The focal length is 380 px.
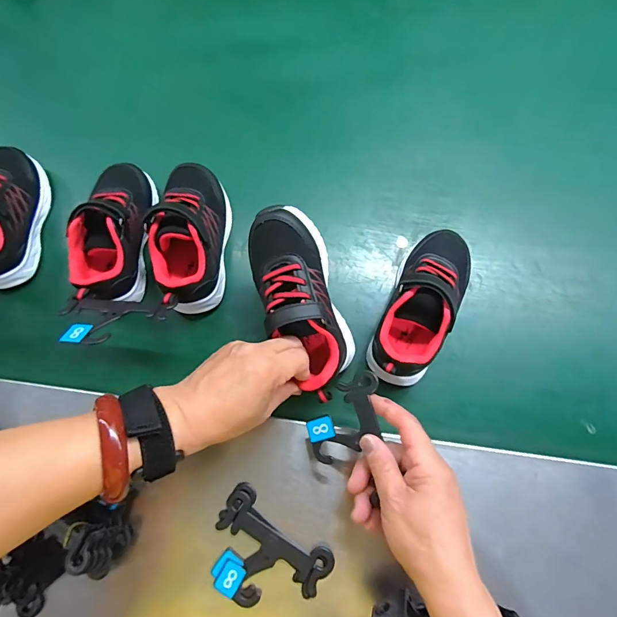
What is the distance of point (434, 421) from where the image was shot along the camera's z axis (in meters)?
0.380

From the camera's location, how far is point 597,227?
0.467m

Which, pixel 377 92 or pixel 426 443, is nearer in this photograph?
pixel 426 443

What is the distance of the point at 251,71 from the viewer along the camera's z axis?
0.518 meters

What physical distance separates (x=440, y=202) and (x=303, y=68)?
26.6 centimetres

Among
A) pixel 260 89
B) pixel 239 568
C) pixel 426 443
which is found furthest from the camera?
pixel 260 89

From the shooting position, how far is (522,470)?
34.9 cm

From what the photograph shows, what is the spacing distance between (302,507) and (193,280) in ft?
0.776

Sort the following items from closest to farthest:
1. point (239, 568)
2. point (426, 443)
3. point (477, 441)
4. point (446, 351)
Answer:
point (426, 443), point (239, 568), point (477, 441), point (446, 351)

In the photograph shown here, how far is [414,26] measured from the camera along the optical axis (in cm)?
53.8

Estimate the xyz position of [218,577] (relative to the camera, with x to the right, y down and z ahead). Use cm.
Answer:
(-7.6, 22.7, 32.2)

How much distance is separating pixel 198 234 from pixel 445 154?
0.339 metres

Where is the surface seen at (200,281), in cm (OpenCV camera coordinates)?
(-10.8, -2.6, 38.0)

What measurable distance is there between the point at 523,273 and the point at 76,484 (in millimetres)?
458

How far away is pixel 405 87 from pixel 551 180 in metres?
0.227

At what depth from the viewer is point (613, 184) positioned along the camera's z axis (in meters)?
0.491

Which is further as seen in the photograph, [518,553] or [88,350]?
[88,350]

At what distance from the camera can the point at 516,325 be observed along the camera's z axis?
0.420 meters

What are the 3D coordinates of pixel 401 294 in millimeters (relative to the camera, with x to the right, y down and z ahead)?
(86, -13, 354)

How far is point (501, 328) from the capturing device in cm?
42.1

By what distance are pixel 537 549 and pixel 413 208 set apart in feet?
1.184

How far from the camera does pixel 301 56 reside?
1.723 feet

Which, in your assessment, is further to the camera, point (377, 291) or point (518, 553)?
point (377, 291)
